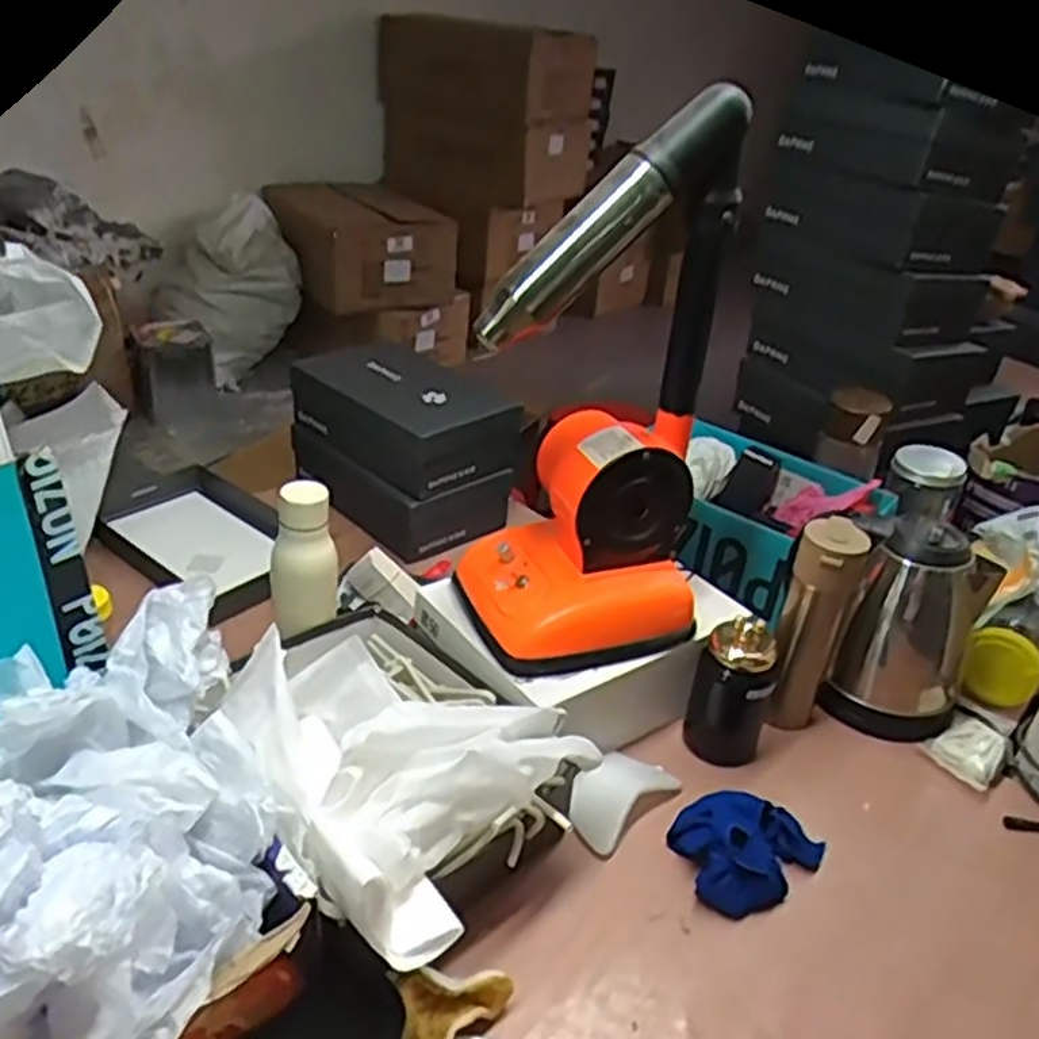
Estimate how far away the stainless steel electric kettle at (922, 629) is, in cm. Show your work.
Opposite edges: (949, 524), (870, 735)
Actual span ≈ 23.9 cm
Span in pixels = √((949 − 870)² + (735 − 524)²) = 225 px
Focal length ≈ 900 px
Depth = focal length × actual span ÷ span in pixels = 900 × 23.9 ÷ 225 = 95.6 cm
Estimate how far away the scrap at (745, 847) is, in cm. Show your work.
Opposite edges: (692, 802), (782, 902)
Actual span ≈ 12.2 cm
Span in pixels = √((782 − 692)² + (902 − 802)²) = 135 px
Depth = focal length × actual span ÷ span in pixels = 900 × 12.2 ÷ 135 = 81.3 cm
